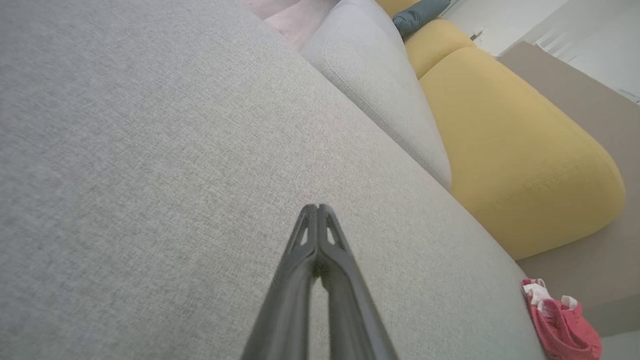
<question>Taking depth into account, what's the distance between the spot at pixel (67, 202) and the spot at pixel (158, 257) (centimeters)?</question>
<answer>About 5.0 cm, straight-line.</answer>
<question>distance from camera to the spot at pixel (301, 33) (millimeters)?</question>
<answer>Roughly 1619 mm from the viewpoint.</answer>
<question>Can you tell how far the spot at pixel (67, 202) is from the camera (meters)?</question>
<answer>0.114 m from the camera.</answer>
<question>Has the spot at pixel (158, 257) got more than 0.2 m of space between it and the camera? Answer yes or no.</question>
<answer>no</answer>
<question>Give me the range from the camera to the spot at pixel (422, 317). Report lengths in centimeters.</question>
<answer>Depth: 22.9 cm.</answer>
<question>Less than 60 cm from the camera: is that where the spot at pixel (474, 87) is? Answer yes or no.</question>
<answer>no</answer>
